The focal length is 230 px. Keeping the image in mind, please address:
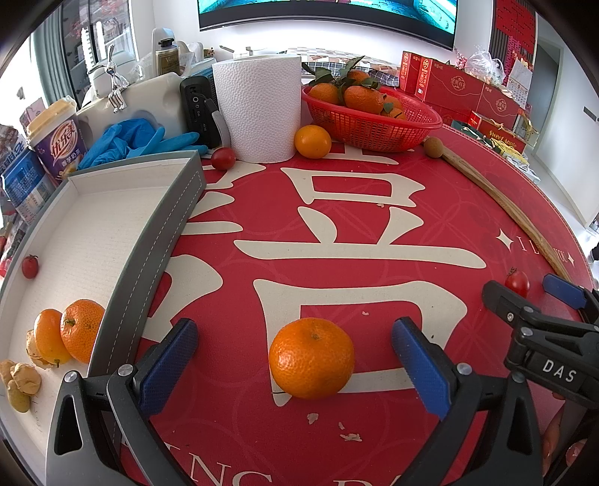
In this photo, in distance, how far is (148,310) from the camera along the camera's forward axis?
0.111 meters

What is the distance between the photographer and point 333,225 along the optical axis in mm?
152

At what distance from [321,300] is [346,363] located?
45 mm

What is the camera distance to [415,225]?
0.153 metres

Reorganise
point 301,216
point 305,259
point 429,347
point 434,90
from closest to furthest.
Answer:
point 429,347
point 305,259
point 301,216
point 434,90

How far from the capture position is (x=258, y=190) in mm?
175

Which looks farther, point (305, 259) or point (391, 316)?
point (305, 259)

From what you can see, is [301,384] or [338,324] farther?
[338,324]

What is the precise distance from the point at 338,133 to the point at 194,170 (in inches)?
5.62

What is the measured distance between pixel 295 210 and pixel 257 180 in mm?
50

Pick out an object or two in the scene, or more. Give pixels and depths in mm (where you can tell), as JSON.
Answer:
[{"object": "grey-walled tray", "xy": [149, 258], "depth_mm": 111}, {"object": "small tomato", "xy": [29, 265]}, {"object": "mandarin", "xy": [311, 358], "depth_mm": 76}]

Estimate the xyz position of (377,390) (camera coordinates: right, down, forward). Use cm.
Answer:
(4.0, 6.5, 9.2)

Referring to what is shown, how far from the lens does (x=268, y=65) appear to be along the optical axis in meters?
0.128

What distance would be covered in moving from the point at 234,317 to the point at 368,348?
0.232 feet

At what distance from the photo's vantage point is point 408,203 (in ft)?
0.550

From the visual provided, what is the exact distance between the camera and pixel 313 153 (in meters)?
0.188

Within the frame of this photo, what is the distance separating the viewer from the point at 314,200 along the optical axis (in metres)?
0.167

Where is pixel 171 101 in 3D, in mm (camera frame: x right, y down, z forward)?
(-123, -155, 168)
